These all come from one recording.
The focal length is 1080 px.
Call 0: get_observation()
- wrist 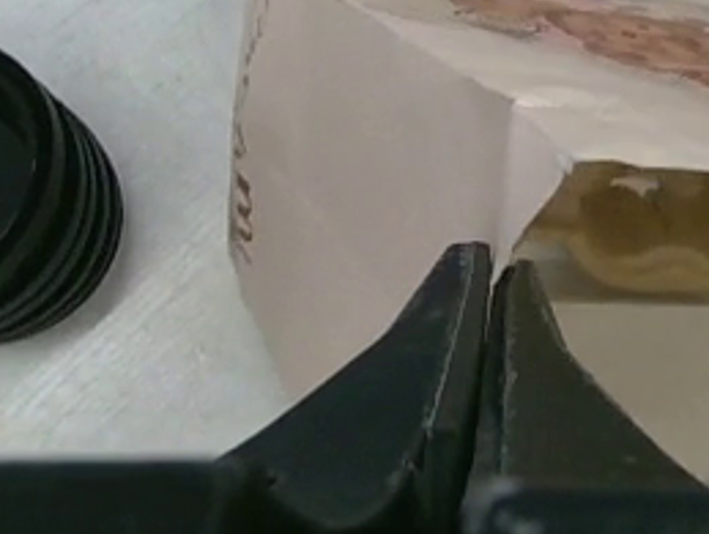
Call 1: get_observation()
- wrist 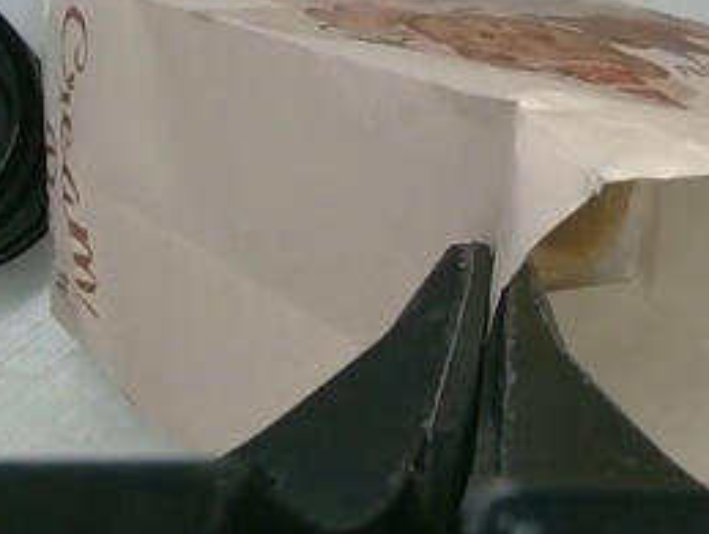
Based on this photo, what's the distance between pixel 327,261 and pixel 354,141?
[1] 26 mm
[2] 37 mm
1
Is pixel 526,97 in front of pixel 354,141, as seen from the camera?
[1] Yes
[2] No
1
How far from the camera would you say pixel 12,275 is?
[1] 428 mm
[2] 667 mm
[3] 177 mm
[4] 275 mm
1
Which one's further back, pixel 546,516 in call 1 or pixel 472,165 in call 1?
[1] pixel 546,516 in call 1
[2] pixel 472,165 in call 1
2
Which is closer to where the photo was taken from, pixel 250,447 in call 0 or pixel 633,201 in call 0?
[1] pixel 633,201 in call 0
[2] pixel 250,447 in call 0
2
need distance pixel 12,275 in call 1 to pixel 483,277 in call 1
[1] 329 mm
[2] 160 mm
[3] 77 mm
1
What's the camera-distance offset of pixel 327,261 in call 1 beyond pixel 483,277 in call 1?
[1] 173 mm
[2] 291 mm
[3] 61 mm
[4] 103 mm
3
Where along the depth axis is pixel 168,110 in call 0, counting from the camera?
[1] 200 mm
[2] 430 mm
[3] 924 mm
2
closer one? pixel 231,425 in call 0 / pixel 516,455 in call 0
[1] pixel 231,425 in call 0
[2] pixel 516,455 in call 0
2
